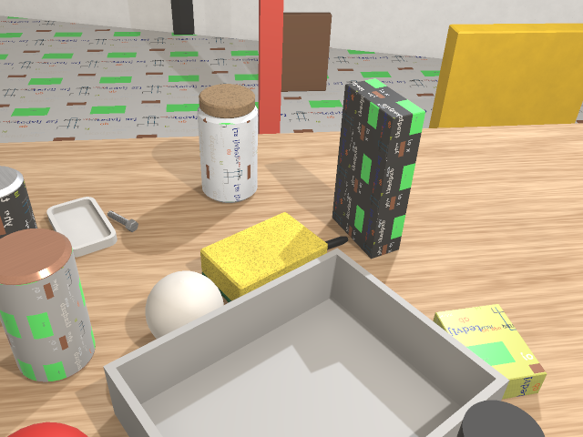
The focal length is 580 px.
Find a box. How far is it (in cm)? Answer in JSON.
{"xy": [375, 165], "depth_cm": 58.7}
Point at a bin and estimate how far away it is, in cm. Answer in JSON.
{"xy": [304, 365], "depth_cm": 51.9}
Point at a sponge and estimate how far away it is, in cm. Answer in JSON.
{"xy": [260, 255], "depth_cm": 58.6}
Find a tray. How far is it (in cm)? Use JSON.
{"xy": [83, 225], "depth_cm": 66.9}
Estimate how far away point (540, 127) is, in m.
0.919
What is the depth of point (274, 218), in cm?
63.7
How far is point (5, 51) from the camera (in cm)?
318.0
